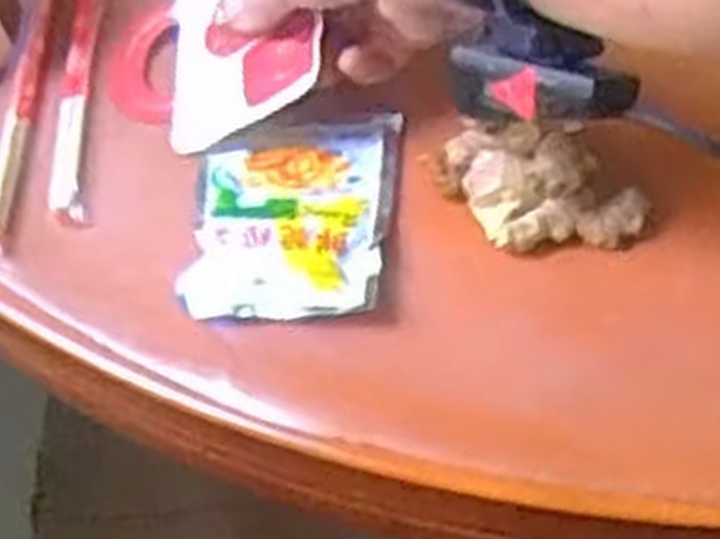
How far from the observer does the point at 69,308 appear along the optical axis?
60.8 centimetres

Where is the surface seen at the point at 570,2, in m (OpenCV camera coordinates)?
(0.073, -0.092, 0.475)

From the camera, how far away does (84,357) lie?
23.59 inches

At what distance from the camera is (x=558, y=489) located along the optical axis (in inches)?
20.38

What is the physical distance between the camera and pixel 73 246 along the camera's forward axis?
62.4 centimetres

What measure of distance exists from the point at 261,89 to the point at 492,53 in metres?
0.134

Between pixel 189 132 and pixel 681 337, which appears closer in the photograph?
pixel 681 337

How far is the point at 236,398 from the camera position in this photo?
0.575 meters

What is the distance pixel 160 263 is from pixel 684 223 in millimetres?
231

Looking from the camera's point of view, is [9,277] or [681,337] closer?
[681,337]

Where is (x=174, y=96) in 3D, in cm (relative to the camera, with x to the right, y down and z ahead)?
(-8.7, -8.1, 66.3)

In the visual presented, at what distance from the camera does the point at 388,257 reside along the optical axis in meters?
0.595

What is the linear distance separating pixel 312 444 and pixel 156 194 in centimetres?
15.2

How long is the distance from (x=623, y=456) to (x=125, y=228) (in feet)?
0.814

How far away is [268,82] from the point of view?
628 mm

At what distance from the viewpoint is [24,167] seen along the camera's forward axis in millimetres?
655

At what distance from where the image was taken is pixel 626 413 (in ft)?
1.775

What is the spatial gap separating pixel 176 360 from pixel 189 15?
18.5 centimetres

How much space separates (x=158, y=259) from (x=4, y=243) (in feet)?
0.224

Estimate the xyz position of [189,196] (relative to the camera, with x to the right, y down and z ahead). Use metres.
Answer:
(-0.078, -0.033, 0.641)
